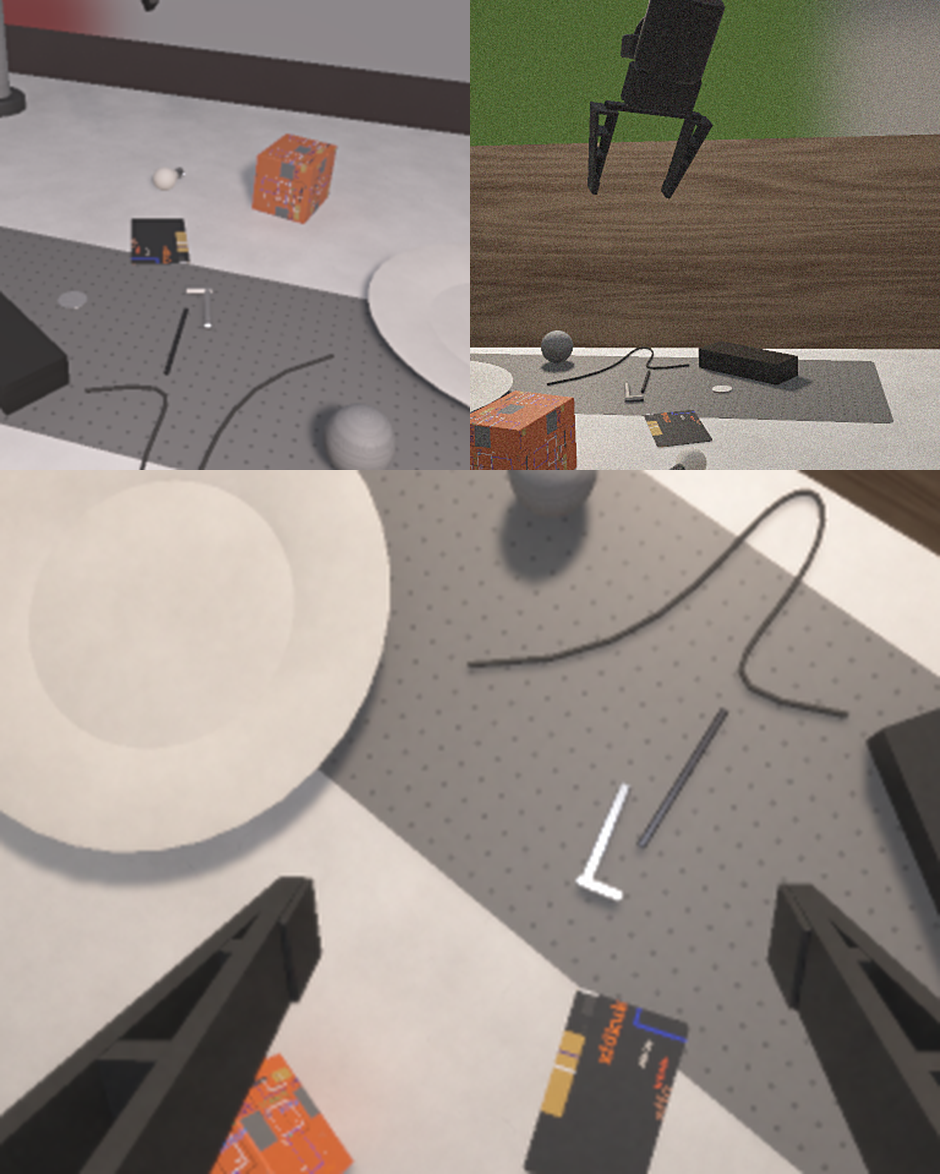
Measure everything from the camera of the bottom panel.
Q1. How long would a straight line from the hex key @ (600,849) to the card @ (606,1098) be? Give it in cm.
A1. Straight line: 11 centimeters.

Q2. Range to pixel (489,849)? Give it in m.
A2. Pixel (489,849) sits about 0.38 meters away.

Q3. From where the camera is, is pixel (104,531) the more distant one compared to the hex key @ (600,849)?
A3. yes

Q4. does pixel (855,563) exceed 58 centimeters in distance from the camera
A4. no

